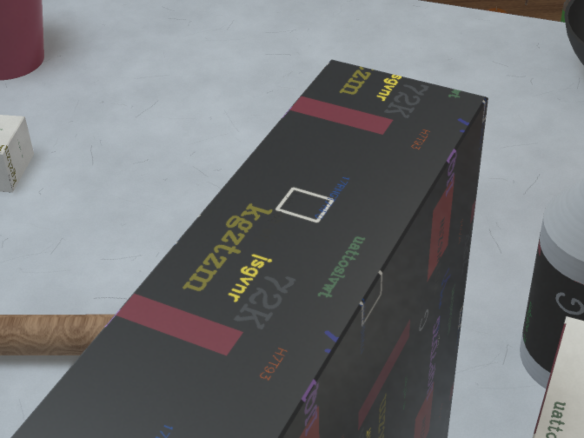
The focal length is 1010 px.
Estimate how far the point at (549, 242) lies from the point at (184, 194) in the physical scene. Roughly is fine. Don't use digits.
Answer: Twenty-nine centimetres
Give the 3D distance separating the point at (178, 255) and the point at (162, 395). Roughly is fine. Don't use digits.
Answer: Five centimetres
Nearer to camera: the point at (164, 171), or the point at (178, 255)?
Answer: The point at (178, 255)
